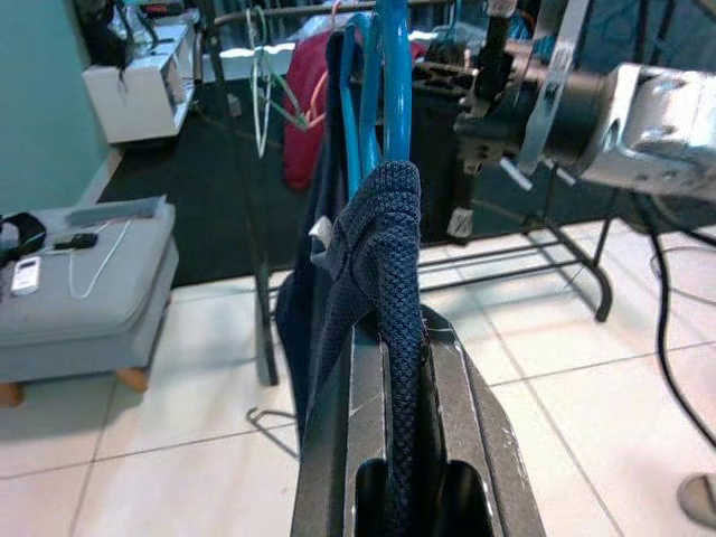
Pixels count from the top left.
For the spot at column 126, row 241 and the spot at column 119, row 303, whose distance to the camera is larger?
The spot at column 126, row 241

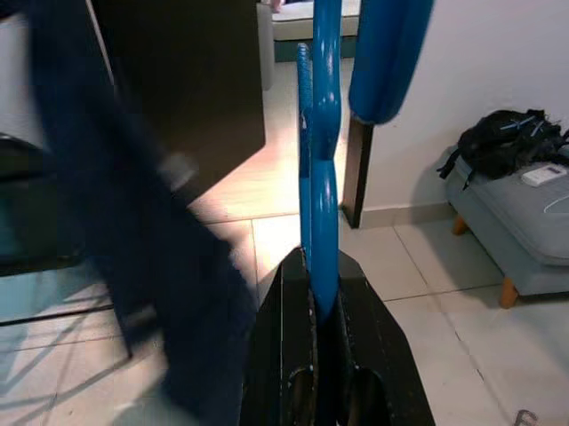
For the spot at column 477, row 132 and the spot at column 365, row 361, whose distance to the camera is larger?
The spot at column 477, row 132

